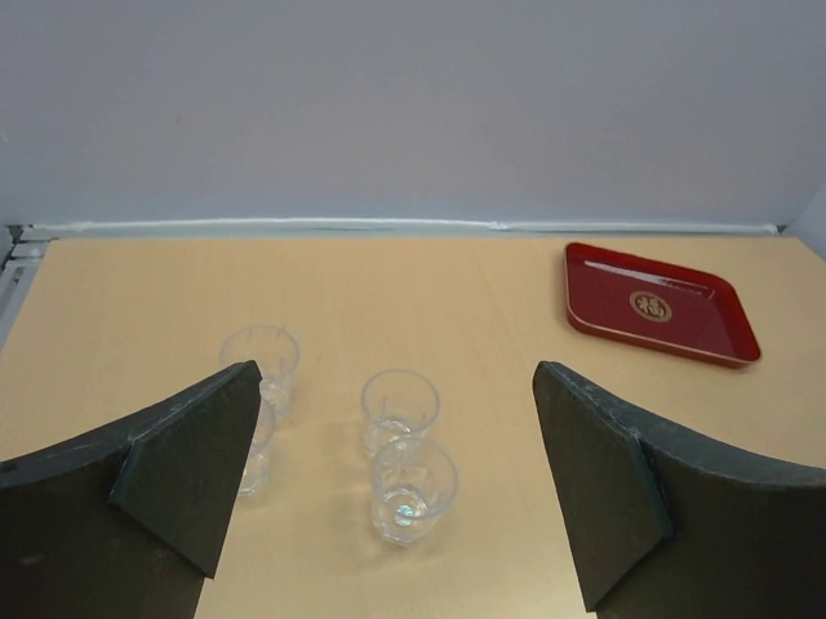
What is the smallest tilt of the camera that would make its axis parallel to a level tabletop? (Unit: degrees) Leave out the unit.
44
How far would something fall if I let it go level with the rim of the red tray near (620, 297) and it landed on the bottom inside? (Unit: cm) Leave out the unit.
1.4
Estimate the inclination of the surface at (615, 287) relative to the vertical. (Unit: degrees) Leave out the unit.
89
